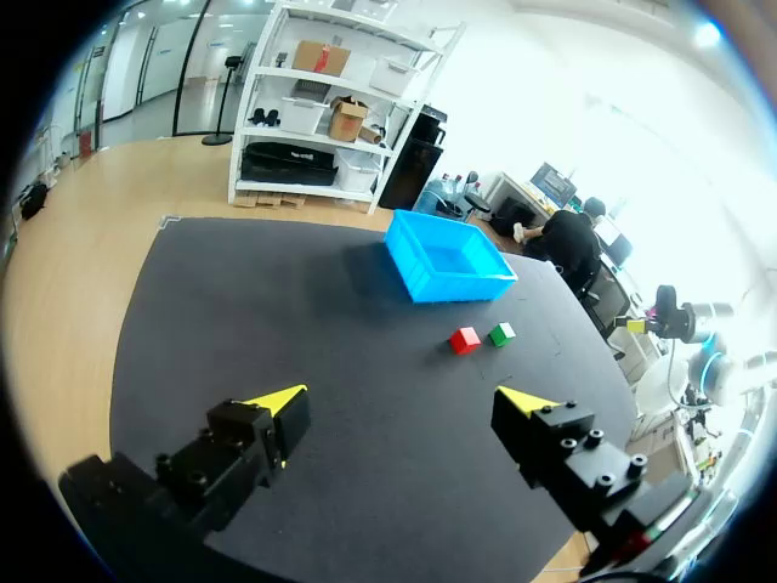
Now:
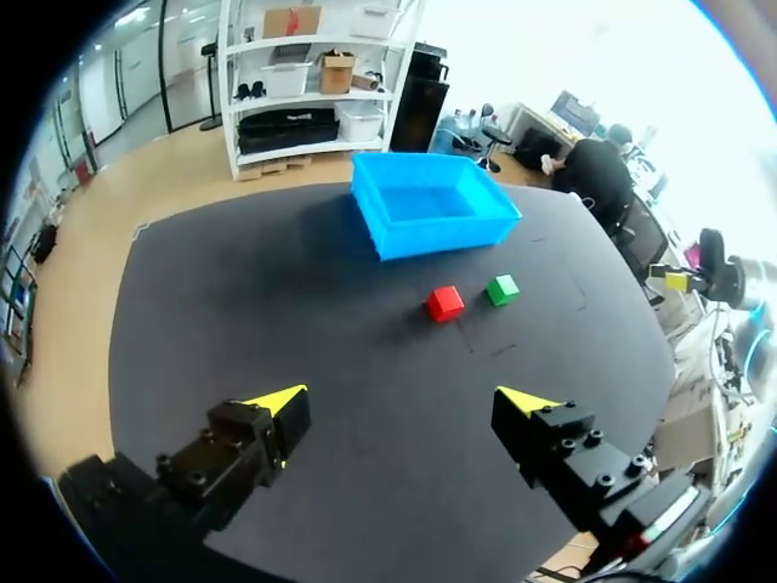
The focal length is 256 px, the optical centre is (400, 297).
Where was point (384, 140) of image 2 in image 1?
[374, 194]
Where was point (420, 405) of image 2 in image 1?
[452, 416]
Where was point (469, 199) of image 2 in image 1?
[471, 261]
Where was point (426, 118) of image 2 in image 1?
[416, 179]
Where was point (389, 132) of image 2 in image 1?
[380, 188]
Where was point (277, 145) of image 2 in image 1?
[276, 178]
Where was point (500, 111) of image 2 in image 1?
[483, 179]
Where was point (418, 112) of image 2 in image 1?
[409, 172]
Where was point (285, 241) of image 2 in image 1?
[331, 271]
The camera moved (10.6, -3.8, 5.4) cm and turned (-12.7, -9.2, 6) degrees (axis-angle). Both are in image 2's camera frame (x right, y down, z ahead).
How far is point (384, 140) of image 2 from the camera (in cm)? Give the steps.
Match in image 1: (374, 194)
Lens distortion: too large to triangulate
Estimated depth: about 162.1 cm
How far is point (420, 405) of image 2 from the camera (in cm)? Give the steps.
Match in image 1: (452, 416)
Lens distortion: too large to triangulate
Estimated depth: about 25.0 cm
